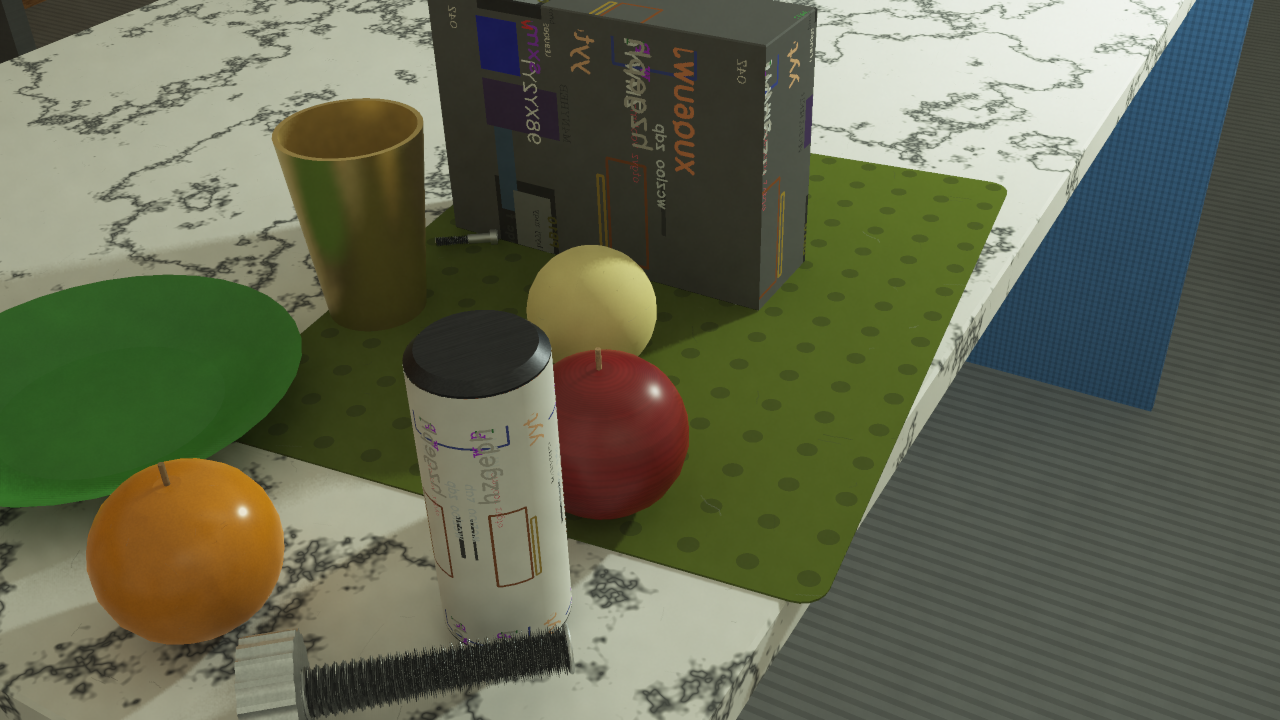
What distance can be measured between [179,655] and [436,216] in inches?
14.70

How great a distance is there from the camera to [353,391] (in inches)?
26.07

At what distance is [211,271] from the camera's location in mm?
771

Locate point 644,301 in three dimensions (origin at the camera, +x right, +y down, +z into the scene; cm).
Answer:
(0.2, -2.9, 63.8)

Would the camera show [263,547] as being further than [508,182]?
No

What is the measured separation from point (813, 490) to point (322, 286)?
297mm

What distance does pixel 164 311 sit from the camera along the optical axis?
0.707 metres

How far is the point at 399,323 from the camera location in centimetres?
71.2

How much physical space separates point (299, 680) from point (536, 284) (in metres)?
0.249

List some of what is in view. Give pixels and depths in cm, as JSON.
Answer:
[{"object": "box", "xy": [635, 132], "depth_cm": 69.4}, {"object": "cup", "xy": [360, 206], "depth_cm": 65.6}]

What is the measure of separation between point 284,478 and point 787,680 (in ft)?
3.420

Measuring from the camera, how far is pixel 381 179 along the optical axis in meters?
0.652

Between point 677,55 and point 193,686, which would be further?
point 677,55

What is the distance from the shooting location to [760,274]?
0.701 m

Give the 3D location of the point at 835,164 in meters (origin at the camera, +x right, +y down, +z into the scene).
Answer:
(0.132, -0.132, 0.862)

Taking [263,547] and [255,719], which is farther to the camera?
[263,547]

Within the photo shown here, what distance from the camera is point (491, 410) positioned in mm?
441

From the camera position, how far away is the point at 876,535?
5.705 ft
